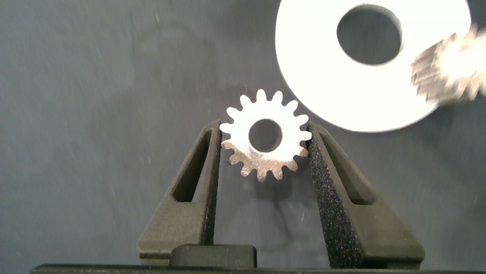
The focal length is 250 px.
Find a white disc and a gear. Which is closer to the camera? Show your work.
White disc: pixel (358, 94), depth ≈ 18.0 cm
Gear: pixel (266, 162), depth ≈ 10.9 cm
Compare the depths: 10.9 < 18.0
Answer: gear
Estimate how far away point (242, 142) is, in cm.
10.9
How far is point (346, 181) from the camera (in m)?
0.09
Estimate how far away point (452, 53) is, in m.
0.15
